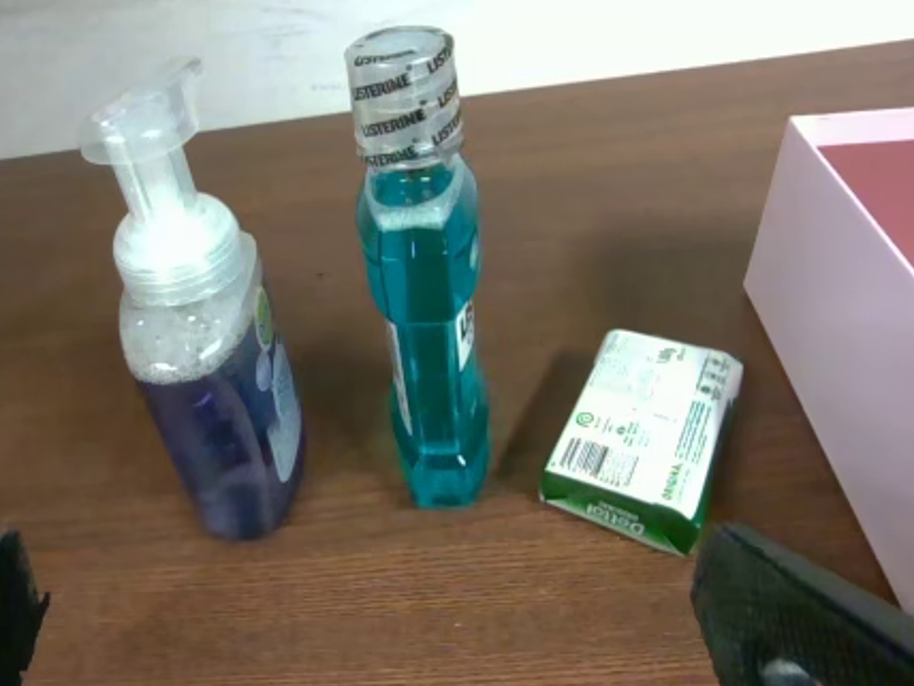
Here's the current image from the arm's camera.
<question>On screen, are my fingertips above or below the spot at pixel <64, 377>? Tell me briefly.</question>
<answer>In the picture, the fingertips are below the spot at pixel <64, 377>.</answer>
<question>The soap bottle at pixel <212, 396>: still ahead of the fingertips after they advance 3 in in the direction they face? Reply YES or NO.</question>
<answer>YES</answer>
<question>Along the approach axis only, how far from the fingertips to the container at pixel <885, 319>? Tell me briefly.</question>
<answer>Around 5.4 in forward.</answer>
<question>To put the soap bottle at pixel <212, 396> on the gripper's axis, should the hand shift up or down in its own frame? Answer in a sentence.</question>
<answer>You'd move down.</answer>
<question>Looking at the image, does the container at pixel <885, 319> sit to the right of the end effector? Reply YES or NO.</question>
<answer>YES</answer>
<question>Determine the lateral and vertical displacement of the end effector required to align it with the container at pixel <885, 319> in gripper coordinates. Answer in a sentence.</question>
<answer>Go 6.7 in right and 1.1 in down.</answer>
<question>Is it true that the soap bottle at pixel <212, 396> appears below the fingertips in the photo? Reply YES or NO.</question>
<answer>NO.</answer>
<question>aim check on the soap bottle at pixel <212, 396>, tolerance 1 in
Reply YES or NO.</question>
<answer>NO</answer>
